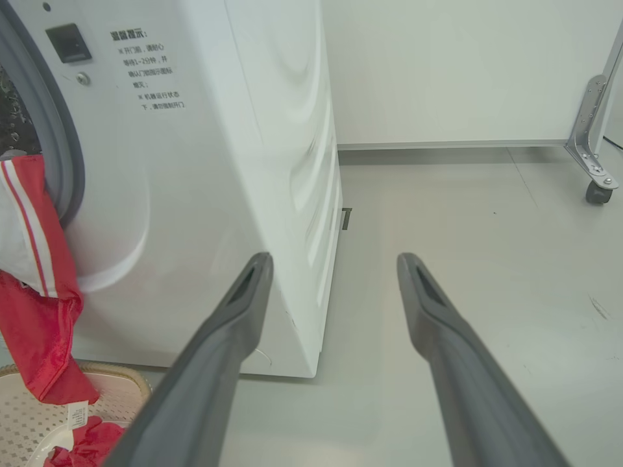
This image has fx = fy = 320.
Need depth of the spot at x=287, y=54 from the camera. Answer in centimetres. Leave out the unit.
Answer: 37.4
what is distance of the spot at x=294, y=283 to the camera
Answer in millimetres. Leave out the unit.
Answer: 381
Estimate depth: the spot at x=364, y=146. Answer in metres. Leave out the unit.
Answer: 0.929
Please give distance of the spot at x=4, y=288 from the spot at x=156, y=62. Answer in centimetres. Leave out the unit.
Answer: 33.7
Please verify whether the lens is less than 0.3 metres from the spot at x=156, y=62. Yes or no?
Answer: Yes
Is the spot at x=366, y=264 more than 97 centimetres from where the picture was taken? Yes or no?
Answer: No
